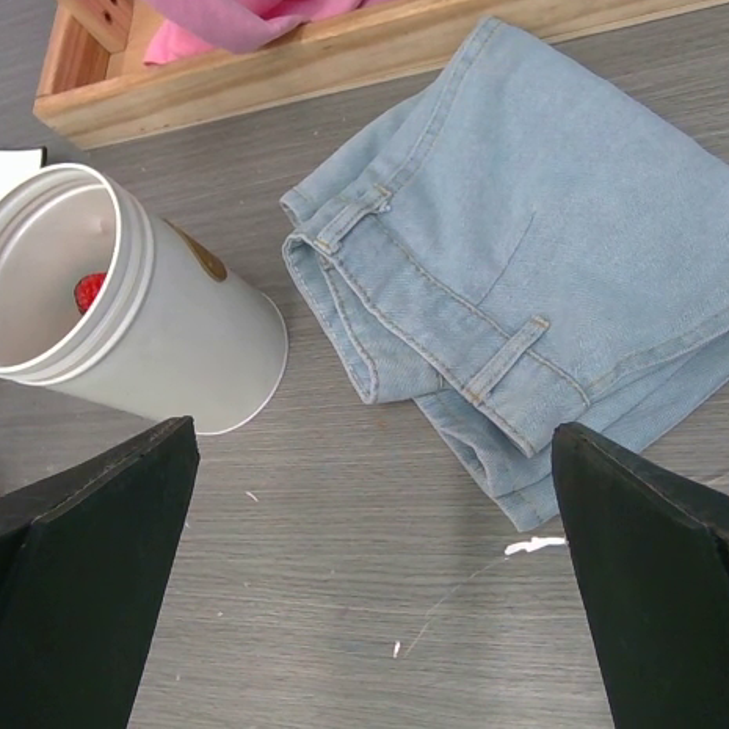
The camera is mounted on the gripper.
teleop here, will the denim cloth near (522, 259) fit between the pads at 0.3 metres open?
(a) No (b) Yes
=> b
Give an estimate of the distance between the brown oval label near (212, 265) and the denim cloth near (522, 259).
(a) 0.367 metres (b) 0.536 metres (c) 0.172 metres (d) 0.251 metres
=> c
